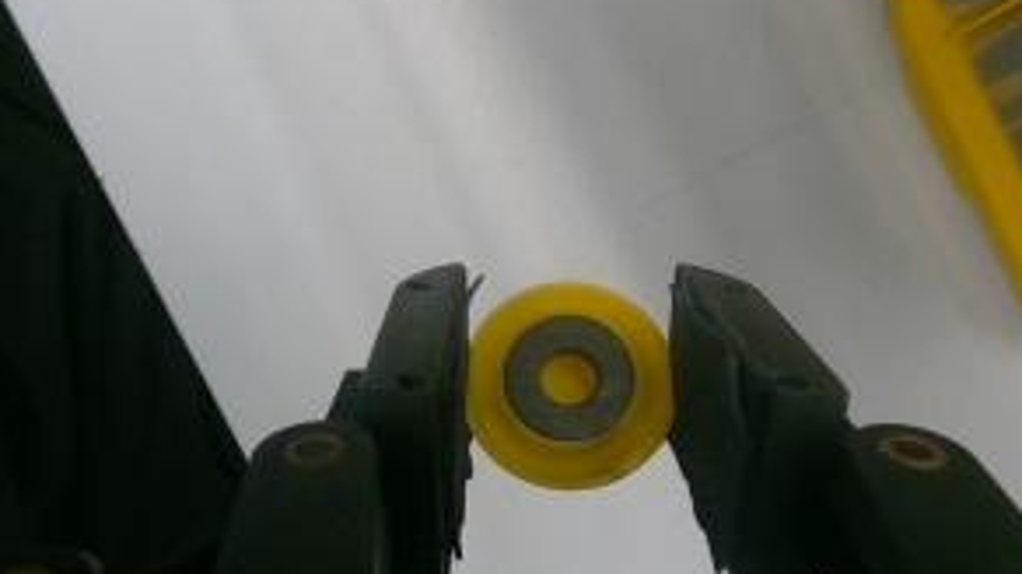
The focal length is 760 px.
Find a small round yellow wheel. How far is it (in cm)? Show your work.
Location: (568, 411)
Edge pixels: (570, 285), (570, 488)
Apparent size = 488 - 285 = 203 px
Real size ≈ 2.4 cm
Distance from the camera = focal length · real size / apparent size = 760 · 2.4 / 203 = 9.0 cm
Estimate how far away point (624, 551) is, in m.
0.349
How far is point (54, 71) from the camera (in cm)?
34.3
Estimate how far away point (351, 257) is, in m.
0.343
